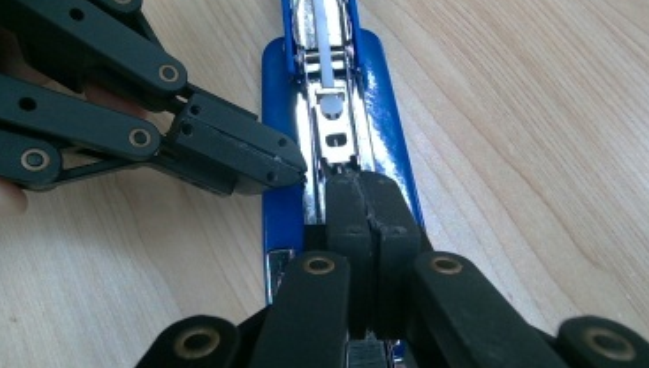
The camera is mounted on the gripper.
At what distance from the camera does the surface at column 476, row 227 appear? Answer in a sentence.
That's 143 mm.
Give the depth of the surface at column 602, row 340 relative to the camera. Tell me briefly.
Roughly 54 mm from the viewpoint.
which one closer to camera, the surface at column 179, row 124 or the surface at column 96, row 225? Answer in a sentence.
The surface at column 179, row 124 is nearer.
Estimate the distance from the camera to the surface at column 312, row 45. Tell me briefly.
129 mm.
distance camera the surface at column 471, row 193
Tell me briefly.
Somewhere near 146 mm.
